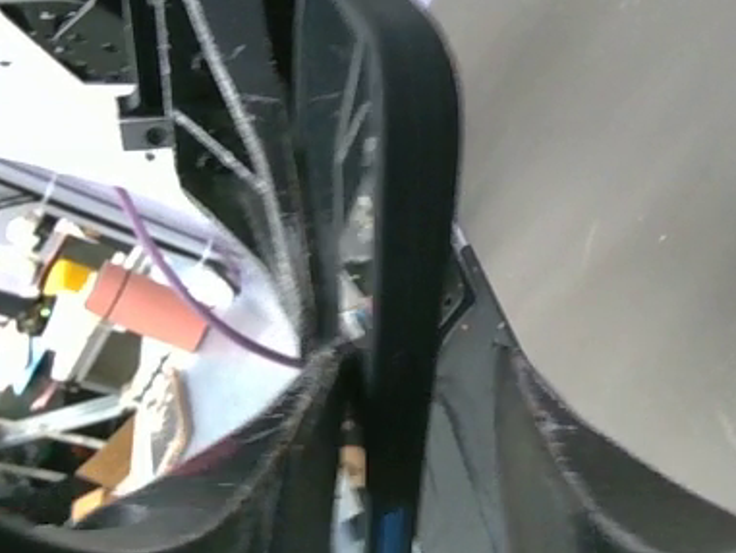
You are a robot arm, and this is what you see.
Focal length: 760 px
(1) Distance, the point at [155, 443] to the point at [267, 53] in inches? A rough figure will do. Tell me briefly.
Solution: Roughly 31 inches.
(2) distance from camera to the point at [155, 443] in inches? A rough figure will do. Tell me briefly.
Solution: Maybe 35 inches.
(3) Distance from the point at [344, 378] to the point at [85, 343] in inches? A rough figure will do. Tell me briefly.
Solution: It comes to 54 inches.
(4) How far does the camera sit from the point at [85, 343] in inches? A rough figure will do. Tell me briefly.
Solution: It's about 56 inches away.
(5) I'd like the distance from the camera to the point at [170, 521]. I need it in inches. A rough figure will do. Tell me briefly.
Solution: 3 inches, roughly.
(6) quick check: the point at [344, 378] or the point at [56, 211] closer to cam? Tell me briefly.
Solution: The point at [344, 378], by the look of it.
